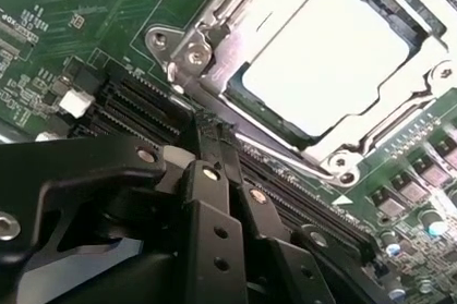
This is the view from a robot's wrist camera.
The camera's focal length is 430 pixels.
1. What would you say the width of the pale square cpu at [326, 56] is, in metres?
0.043 metres
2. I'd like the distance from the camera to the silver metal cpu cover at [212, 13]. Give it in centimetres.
13.5 centimetres
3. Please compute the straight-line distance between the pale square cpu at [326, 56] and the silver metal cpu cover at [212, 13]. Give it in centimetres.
3.9 centimetres
